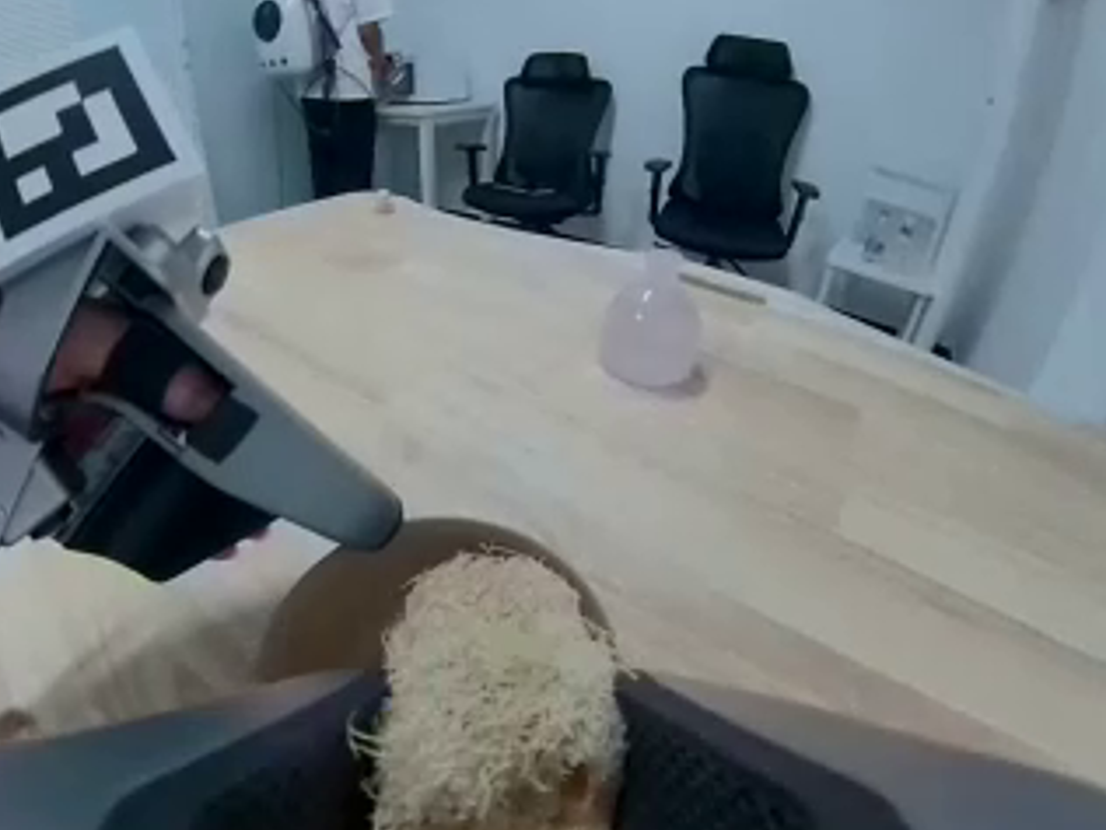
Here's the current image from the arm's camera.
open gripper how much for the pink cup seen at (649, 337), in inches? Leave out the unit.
2.7
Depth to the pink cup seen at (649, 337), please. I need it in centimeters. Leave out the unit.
37.6
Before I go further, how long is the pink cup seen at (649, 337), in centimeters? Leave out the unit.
9.7
